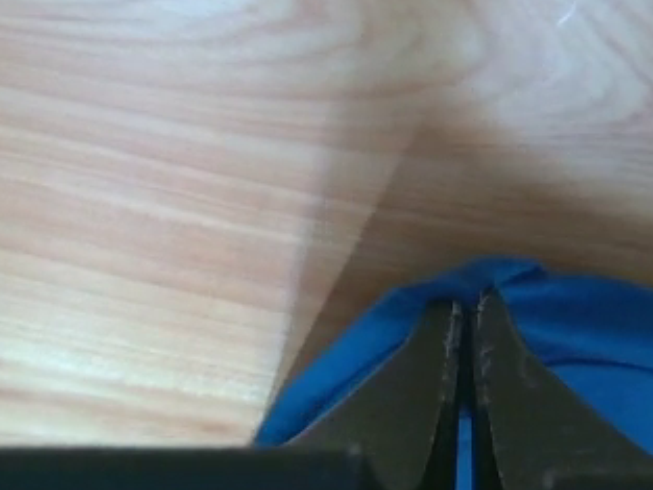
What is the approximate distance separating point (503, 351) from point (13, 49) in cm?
10.0

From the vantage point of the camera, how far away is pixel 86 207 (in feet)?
0.57

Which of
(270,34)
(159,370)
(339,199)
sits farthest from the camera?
(159,370)

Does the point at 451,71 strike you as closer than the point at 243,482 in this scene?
No

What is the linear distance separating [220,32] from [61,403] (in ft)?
0.37

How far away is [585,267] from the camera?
18.0 cm

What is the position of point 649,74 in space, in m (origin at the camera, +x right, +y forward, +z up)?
(0.061, 0.145, 0.032)

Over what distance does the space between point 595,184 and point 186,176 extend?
0.272 feet

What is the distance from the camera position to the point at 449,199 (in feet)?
0.55

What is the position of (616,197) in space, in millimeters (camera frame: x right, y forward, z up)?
(61, 165, 10)

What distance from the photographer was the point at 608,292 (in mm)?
181

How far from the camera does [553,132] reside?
15.5 cm

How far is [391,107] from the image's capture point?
0.15 metres

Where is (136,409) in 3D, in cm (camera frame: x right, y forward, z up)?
(-4.6, 21.9, -4.1)

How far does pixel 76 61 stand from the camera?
151 millimetres

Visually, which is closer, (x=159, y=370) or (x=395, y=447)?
(x=395, y=447)

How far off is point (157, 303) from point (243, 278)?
0.02m

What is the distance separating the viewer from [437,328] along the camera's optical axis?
11.8cm

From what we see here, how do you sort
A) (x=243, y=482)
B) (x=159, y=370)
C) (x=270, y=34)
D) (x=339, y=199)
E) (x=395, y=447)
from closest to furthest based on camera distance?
(x=243, y=482), (x=395, y=447), (x=270, y=34), (x=339, y=199), (x=159, y=370)

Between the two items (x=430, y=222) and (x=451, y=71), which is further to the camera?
(x=430, y=222)

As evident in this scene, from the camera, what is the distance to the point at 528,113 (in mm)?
153

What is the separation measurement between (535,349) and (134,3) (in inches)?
4.55
